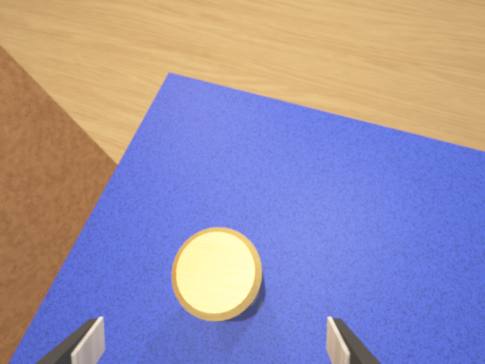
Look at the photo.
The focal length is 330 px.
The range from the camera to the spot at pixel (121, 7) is 159 cm.
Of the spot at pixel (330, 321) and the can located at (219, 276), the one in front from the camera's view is the spot at pixel (330, 321).
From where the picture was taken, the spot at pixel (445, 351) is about 28 cm away.
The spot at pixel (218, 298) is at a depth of 18 cm.
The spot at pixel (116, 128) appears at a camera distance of 132 cm.
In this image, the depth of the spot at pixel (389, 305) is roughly 30 cm.
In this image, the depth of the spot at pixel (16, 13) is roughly 164 cm.
